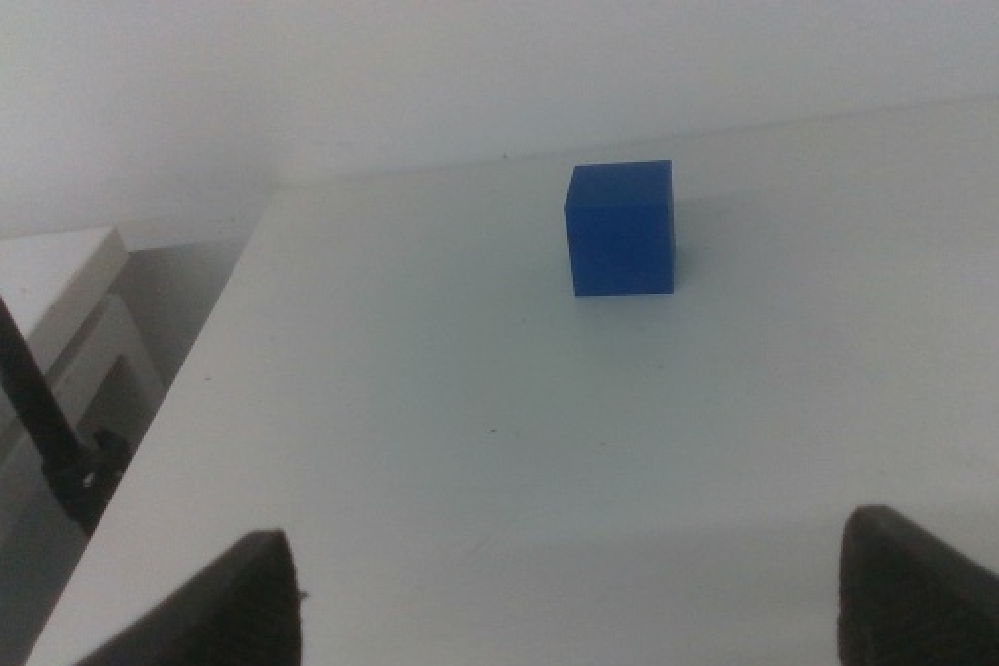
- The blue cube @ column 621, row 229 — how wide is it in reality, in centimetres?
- approx. 4.9cm
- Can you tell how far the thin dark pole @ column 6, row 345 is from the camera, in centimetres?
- approx. 41.3cm
